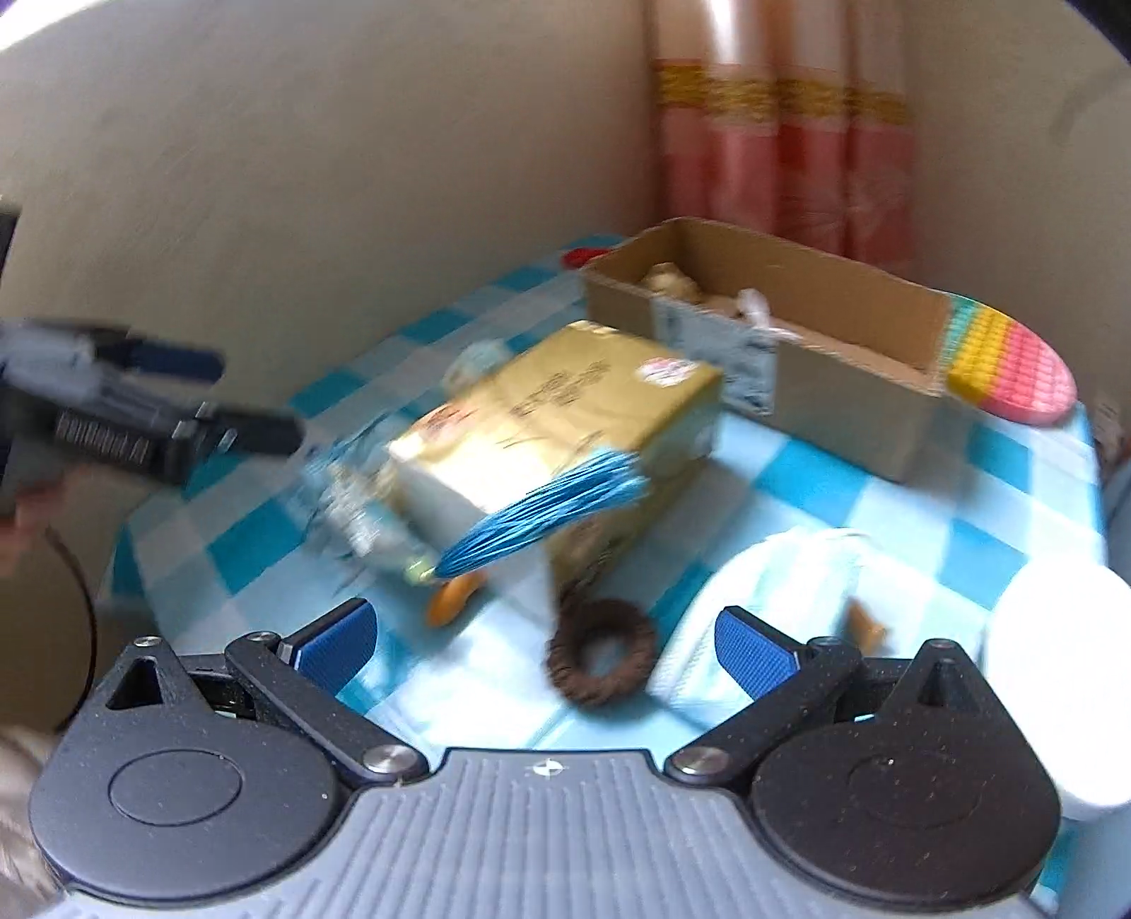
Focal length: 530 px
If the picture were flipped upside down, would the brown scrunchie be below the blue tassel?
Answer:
No
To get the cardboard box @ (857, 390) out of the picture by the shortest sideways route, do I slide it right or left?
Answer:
Right
